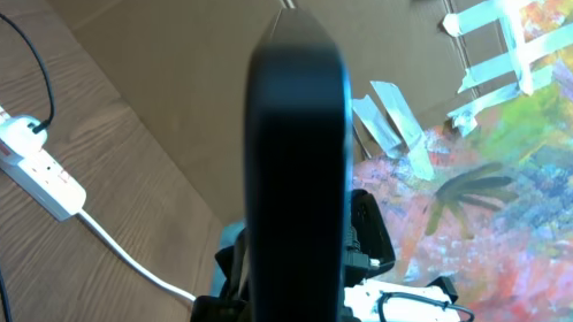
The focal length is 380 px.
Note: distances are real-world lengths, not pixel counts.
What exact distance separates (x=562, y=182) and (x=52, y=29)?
1.35m

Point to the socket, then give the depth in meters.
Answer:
(48, 171), 0.547 meters

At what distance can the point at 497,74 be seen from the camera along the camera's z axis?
35.60 inches

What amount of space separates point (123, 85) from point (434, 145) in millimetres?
790

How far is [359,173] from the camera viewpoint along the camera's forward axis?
1017 mm

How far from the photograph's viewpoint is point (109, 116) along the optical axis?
80.7 cm

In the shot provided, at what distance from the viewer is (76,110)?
2.347 ft

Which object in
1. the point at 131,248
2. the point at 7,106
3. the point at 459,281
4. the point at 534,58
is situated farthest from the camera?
the point at 459,281

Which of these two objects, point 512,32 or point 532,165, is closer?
point 512,32

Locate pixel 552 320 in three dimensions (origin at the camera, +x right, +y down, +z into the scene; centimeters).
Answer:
(100.1, 59.8, 133.4)

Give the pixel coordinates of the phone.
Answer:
(298, 166)

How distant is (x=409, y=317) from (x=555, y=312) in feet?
4.31

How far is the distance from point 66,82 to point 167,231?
0.35m

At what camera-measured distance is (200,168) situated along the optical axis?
3.231ft

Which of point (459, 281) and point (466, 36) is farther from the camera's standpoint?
point (459, 281)

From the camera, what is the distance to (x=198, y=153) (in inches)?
38.03

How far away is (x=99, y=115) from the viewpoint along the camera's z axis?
77.4 centimetres

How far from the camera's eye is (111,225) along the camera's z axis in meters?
0.64

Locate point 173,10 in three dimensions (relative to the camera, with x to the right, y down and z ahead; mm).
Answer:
(-241, -320, 817)
